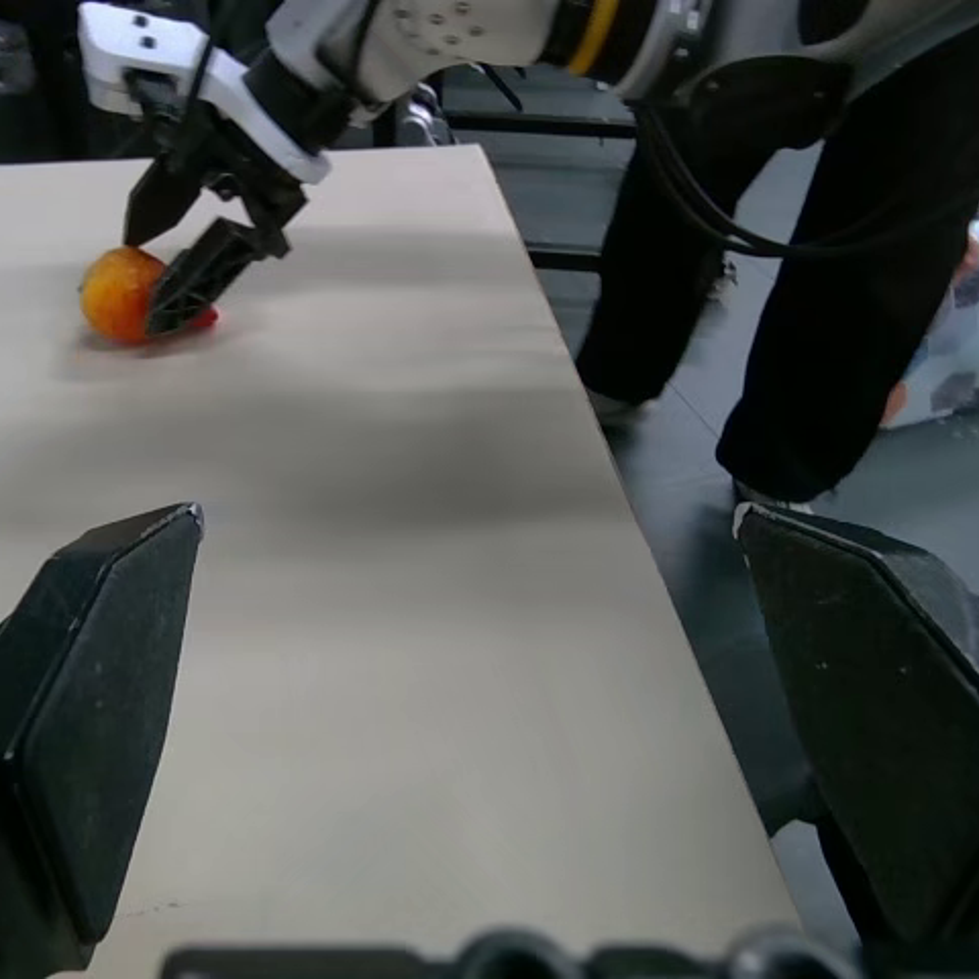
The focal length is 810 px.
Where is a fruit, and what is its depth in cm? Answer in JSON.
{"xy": [119, 296], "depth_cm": 40.7}
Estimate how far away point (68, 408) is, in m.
0.392
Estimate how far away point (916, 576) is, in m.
0.073
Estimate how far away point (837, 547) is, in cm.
8.0
